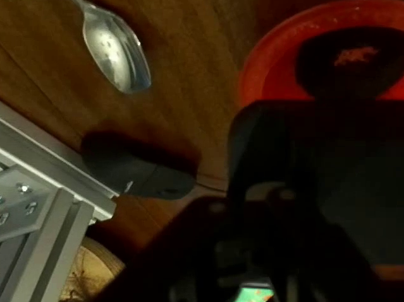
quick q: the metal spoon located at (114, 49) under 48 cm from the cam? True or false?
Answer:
true
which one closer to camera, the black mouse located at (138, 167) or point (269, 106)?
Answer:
point (269, 106)
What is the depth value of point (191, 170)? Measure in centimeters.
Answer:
roughly 44.2 cm
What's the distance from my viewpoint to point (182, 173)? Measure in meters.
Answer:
roughly 0.432 m
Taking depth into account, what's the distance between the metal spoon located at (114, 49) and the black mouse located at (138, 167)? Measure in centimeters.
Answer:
roughly 12.9 cm
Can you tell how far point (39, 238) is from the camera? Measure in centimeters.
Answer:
roughly 41.1 cm
